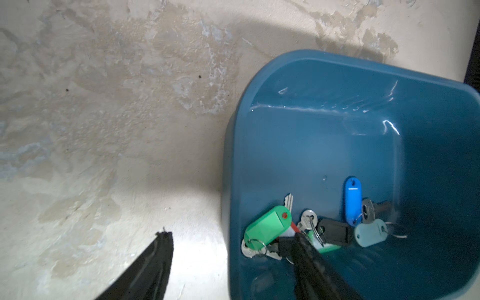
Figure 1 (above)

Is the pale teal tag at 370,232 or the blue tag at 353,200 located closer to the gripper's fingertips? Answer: the blue tag
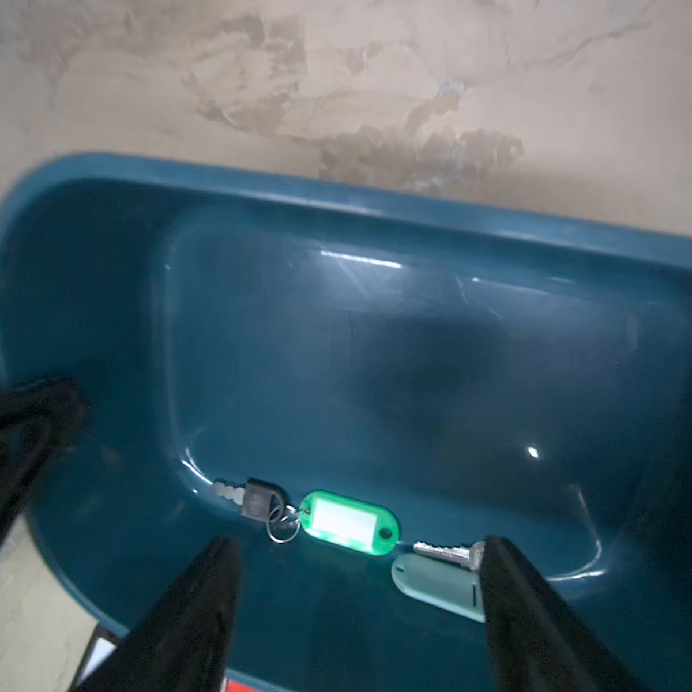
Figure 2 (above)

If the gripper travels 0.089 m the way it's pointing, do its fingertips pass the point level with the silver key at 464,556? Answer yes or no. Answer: yes
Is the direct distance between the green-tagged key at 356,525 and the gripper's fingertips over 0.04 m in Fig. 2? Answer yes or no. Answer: yes
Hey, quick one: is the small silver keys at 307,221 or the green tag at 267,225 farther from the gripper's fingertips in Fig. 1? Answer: the small silver keys
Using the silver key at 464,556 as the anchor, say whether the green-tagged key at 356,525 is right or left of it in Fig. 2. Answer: left
